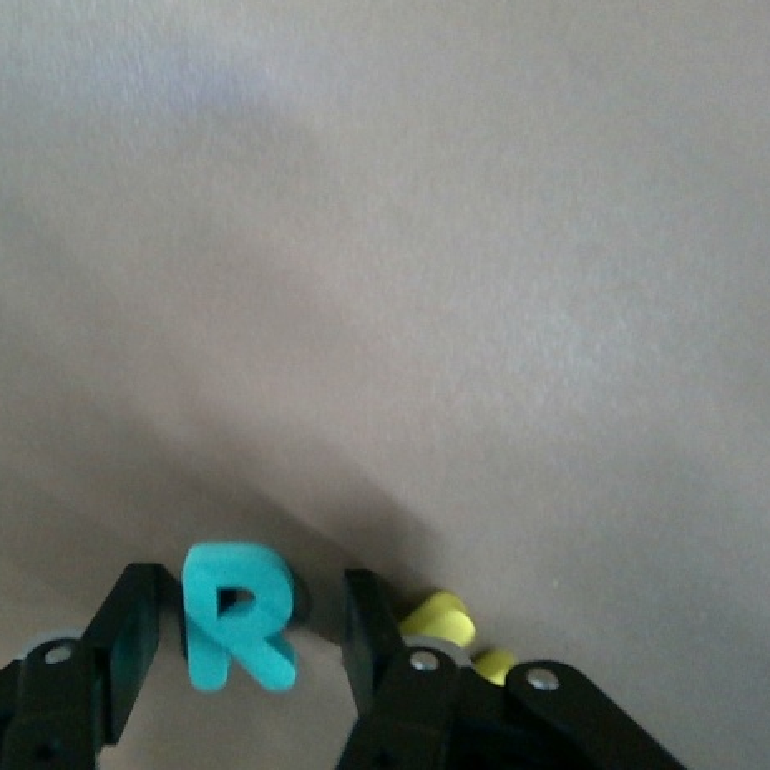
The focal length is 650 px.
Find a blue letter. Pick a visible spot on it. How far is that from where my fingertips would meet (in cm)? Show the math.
Where the fingertips would meet: at (251, 622), depth ≈ 16.4 cm
Blue letter: at (244, 629), depth ≈ 14.7 cm
Forward = object depth - fingertip depth = 14.7 - 16.4 = -1.7 cm
Right of the fingertips ≈ -0.1 cm
Down from the fingertips ≈ -0.5 cm
Straight-line distance = √(forward² + right² + down²) = √((-1.7)² + (-0.1)² + (-0.5)²) = 1.8 cm
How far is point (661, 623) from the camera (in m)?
0.151
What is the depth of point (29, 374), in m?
0.143
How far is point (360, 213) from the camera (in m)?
0.135
